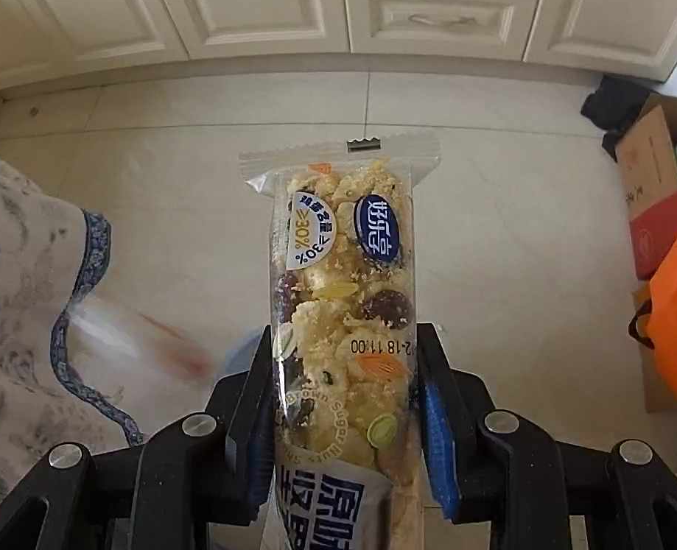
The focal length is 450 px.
Need depth of the spot at pixel (398, 107) from the camera. Report lengths in mm. Format: JSON
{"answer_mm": 992}
Tell me the distance from the camera to the spot at pixel (582, 219). Report lengths in mm. Format: JSON
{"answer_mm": 865}
What is the distance between the camera and the spot at pixel (315, 113)? Report lengths in mm. Format: JSON
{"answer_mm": 1008}
Does the spot at pixel (265, 104) lie beyond 500 millimeters of the camera? Format: JSON
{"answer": true}
farther from camera: the spot at pixel (423, 425) or the spot at pixel (512, 117)? Format: JSON
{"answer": "spot at pixel (512, 117)"}
How far into the scene is the spot at pixel (211, 152), counting from the camera? Report lengths in mm. Format: JSON
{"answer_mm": 1000}
In the actual world, the spot at pixel (398, 107) is how far from the spot at pixel (265, 104)? Report lengths in mm. Format: JSON
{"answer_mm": 317}
How far are the spot at pixel (423, 425) and the spot at pixel (512, 117) from each other? Report lengths in mm. Format: JSON
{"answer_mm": 1024}
